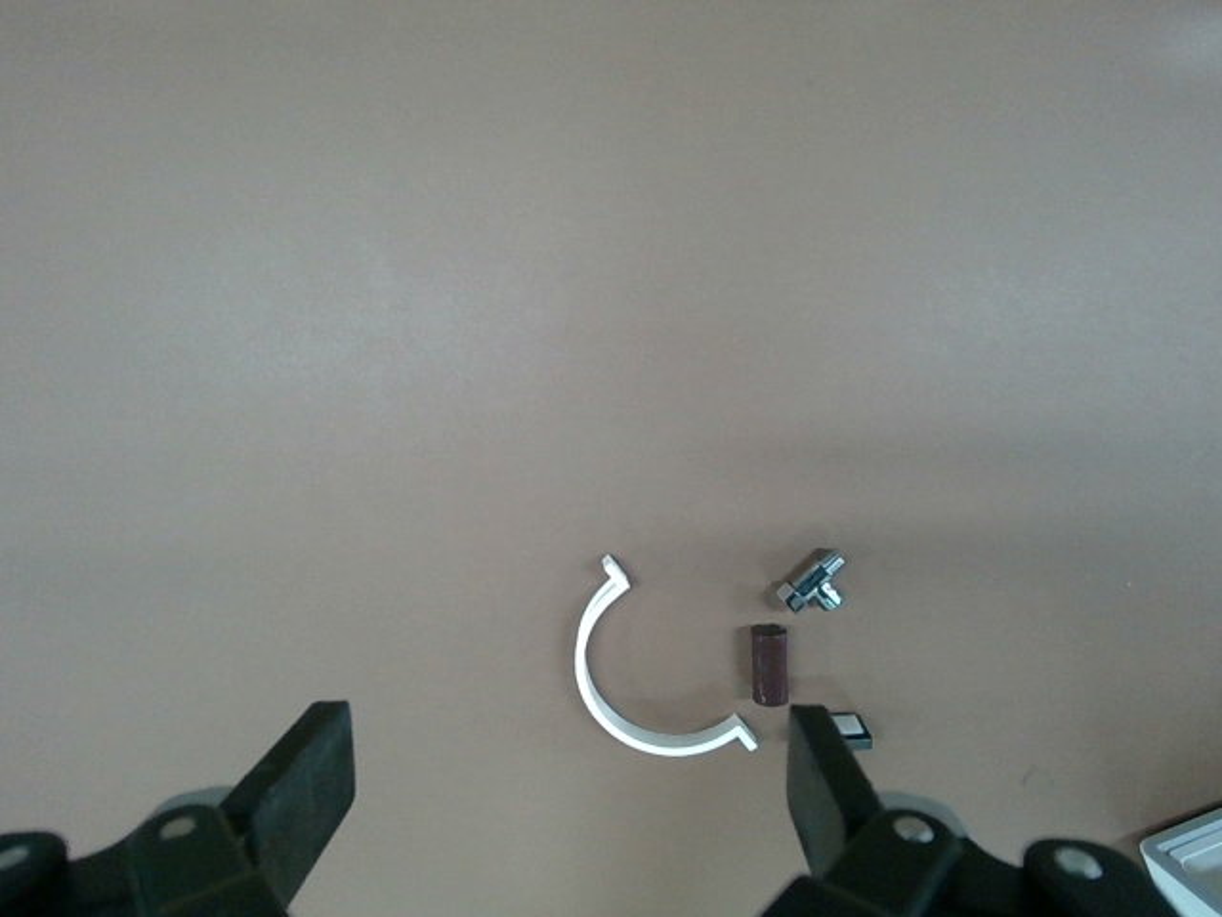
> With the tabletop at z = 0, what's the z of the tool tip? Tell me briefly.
The fingertips are 44.1 cm off the tabletop.
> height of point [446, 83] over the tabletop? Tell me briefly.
Measured up from the tabletop, point [446, 83] is at 0.0 cm.
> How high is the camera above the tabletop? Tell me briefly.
The camera is 59.7 cm above the tabletop.
